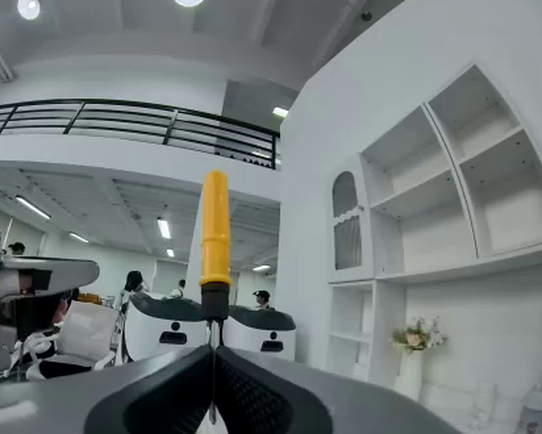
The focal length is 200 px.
**Question:** Checking: how far is the screwdriver near (215, 242) from my camera right now in cm?
**Answer:** about 12 centimetres

**Question:** Which is more close to camera, the surface at (182, 96) or the surface at (395, 267)?
**Answer:** the surface at (395, 267)

**Question:** Which sits in front relative to the camera, the surface at (125, 200) or the surface at (241, 193)?
**Answer:** the surface at (241, 193)

**Question:** Range to the surface at (267, 107) in cm?
**Answer:** about 390 centimetres

**Question:** How far do you reckon the surface at (241, 193) is from the surface at (305, 154) in cm?
**Answer:** about 83 centimetres

